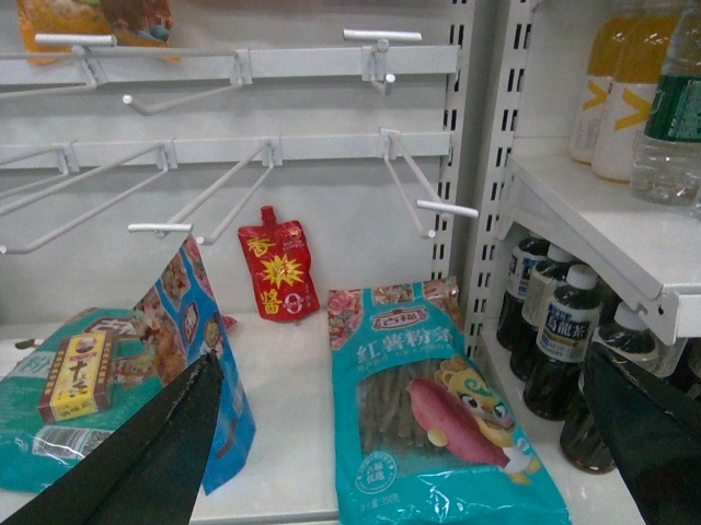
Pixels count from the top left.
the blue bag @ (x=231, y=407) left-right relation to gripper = left
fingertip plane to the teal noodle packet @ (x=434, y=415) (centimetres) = 23.5
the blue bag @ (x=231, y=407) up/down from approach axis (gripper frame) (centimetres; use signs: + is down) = 27.1
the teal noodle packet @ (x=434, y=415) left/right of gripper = right
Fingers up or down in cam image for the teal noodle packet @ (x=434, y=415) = down
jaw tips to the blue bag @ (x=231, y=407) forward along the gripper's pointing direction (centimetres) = 23.8
